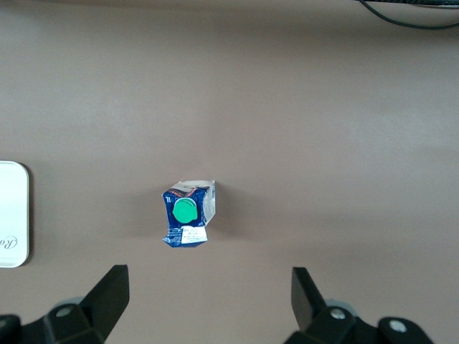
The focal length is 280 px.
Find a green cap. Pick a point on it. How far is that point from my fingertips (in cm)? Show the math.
Where the fingertips would meet: pixel (213, 274), depth ≈ 16.4 cm
Green cap: pixel (185, 211), depth ≈ 37.4 cm
Ahead = object depth − fingertip depth = 37.4 − 16.4 = 21.0 cm
Right of the fingertips ≈ -5.1 cm
Down from the fingertips ≈ -0.9 cm
Straight-line distance = √(ahead² + right² + down²) = √(21.0² + (-5.1)² + (-0.9)²) = 21.6 cm
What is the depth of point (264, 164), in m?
0.56
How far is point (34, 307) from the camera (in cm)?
58.1
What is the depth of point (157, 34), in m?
0.55
